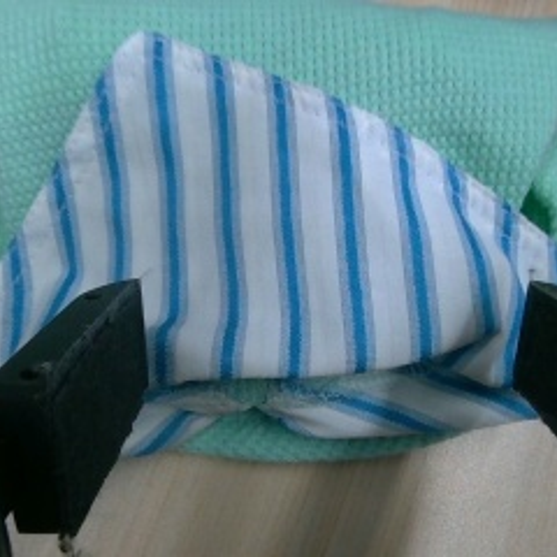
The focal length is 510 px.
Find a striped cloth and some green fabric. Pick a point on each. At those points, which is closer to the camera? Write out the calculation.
Striped cloth: pixel (333, 263), depth ≈ 9.4 cm
Green fabric: pixel (474, 77), depth ≈ 11.8 cm
Compare the depths: 9.4 < 11.8
Closer to the camera: striped cloth
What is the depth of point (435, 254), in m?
0.094
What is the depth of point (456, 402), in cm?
10.1
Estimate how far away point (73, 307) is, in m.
0.081
